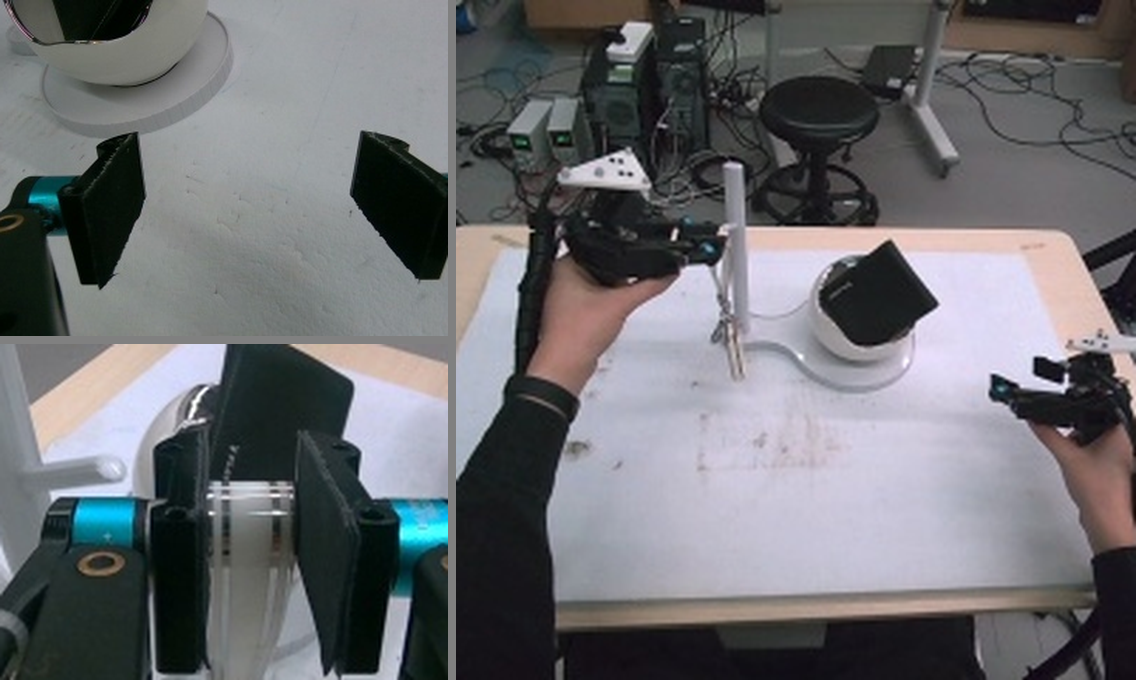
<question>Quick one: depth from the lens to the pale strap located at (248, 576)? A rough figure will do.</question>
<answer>112 millimeters</answer>
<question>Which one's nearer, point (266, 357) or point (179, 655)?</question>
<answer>point (179, 655)</answer>
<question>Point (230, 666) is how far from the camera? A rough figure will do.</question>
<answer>127 millimeters</answer>
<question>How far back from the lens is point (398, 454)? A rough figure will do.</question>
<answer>494 millimeters</answer>
